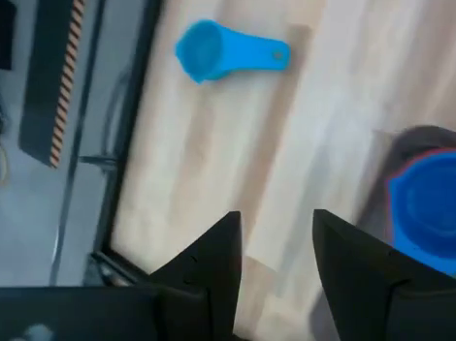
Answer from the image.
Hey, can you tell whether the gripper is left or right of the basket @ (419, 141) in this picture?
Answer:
left
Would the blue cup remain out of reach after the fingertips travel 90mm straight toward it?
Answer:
yes
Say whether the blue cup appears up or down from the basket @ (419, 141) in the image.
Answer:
down
